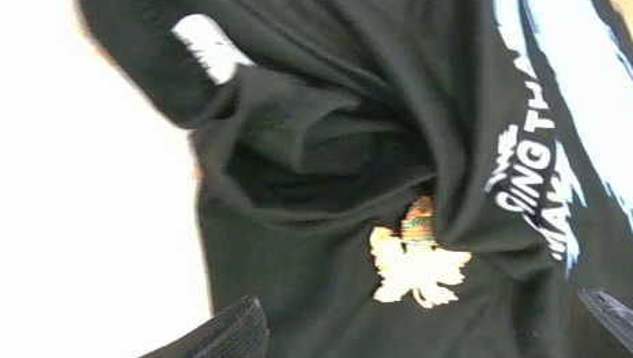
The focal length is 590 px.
Distance of the point at (264, 221) from the lens? In centimeters, please. No need to be exact. Spell it out. -> Twenty-one centimetres
Which of the point at (618, 339) and the point at (459, 305) is at the front, depth-wise? -> The point at (618, 339)
which is nearer, the point at (613, 31) or the point at (173, 210) -> The point at (173, 210)
Estimate how far from the lens the point at (112, 336) is. In centimeters, please. No need to be exact. Spell it out. -> Twenty centimetres
Tell me if the point at (270, 94) is nearer to the camera than 30 centimetres. Answer yes or no. -> Yes
